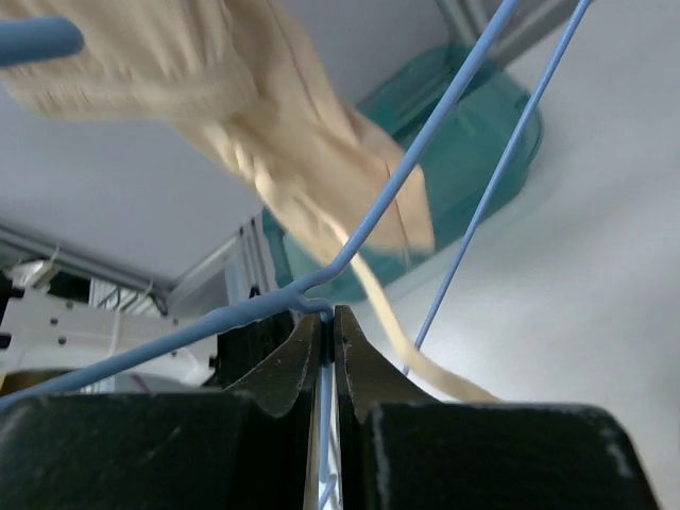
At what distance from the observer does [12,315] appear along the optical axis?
0.350 metres

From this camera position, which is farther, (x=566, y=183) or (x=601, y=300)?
(x=566, y=183)

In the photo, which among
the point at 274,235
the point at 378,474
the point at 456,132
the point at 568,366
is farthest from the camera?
the point at 274,235

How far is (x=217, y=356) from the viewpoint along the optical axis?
0.473 m

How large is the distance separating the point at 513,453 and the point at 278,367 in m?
0.066

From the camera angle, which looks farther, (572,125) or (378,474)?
(572,125)

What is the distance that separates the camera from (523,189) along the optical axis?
18.92 inches

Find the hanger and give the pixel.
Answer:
(385, 203)

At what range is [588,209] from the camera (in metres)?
0.430

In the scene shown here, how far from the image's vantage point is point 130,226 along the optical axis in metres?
0.698

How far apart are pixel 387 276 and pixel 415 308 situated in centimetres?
5.2

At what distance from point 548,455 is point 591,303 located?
43.1 cm

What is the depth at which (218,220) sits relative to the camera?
743 millimetres

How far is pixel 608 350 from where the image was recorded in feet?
1.230

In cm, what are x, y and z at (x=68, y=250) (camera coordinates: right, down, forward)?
(-45.9, -1.4, 69.7)

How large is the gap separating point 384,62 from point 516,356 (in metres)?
0.421

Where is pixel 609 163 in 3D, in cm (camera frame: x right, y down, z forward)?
(28.4, -10.1, 43.4)

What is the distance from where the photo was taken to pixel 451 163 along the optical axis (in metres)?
0.555
